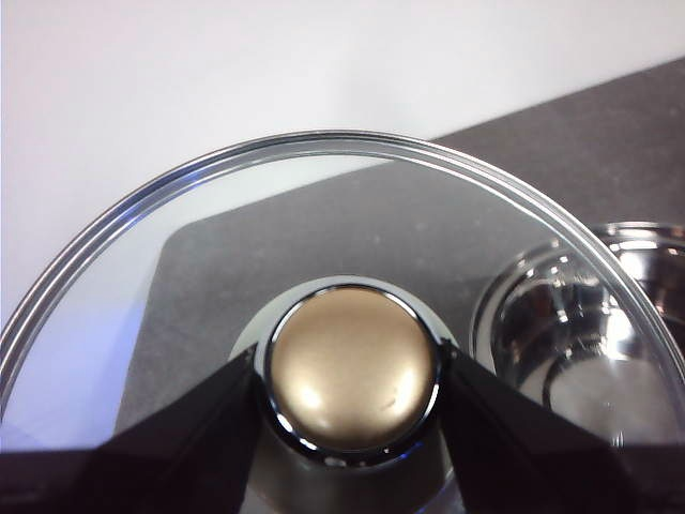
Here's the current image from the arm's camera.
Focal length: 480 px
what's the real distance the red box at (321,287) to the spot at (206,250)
I can't find the red box in this picture.
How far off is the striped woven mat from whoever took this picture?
I can't see the striped woven mat here.
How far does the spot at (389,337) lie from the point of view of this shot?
About 10.9 centimetres from the camera.
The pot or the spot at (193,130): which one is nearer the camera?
The pot is nearer.
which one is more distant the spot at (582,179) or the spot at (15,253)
It would be the spot at (15,253).
